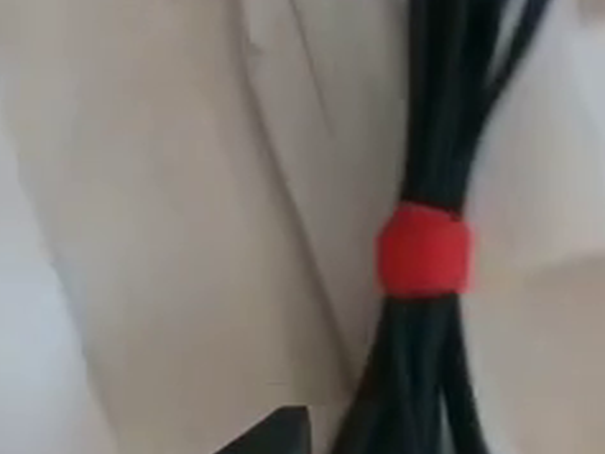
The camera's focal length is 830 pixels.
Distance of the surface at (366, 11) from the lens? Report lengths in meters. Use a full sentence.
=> By my estimate, the surface at (366, 11) is 0.201 m from the camera.
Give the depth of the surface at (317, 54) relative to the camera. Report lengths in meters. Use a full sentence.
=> Relative to the camera, the surface at (317, 54) sits at a depth of 0.200 m.
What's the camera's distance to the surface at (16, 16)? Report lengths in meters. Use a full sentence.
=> The surface at (16, 16) lies at roughly 0.196 m from the camera.
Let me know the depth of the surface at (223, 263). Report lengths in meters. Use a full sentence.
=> In this image, the depth of the surface at (223, 263) is roughly 0.196 m.
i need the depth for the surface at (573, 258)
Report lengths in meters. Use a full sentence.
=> The distance from the camera to the surface at (573, 258) is 0.201 m.
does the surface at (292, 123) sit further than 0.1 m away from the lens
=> Yes
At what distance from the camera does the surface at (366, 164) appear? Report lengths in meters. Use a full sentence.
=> In this image, the depth of the surface at (366, 164) is roughly 0.199 m.
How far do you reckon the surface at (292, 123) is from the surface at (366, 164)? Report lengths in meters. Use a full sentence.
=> The actual distance between the surface at (292, 123) and the surface at (366, 164) is close to 0.020 m.
